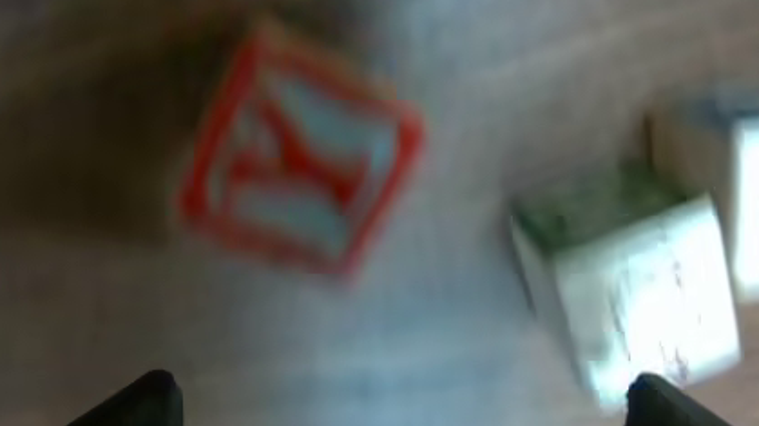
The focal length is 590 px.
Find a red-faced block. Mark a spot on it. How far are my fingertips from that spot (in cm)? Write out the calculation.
Where the fingertips would meet: pixel (392, 403), depth ~ 9.5 cm
Red-faced block: pixel (310, 142), depth ~ 8.6 cm
Forward = object depth - fingertip depth = 8.6 - 9.5 = -0.9 cm
Right of the fingertips ~ -1.2 cm
Down from the fingertips ~ -4.1 cm
Total distance = sqrt(forward**2 + right**2 + down**2) = sqrt((-0.9)**2 + (-1.2)**2 + (-4.1)**2) = 4.4 cm
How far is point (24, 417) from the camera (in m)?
0.13
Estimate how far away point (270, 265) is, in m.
0.12
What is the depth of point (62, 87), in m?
0.11
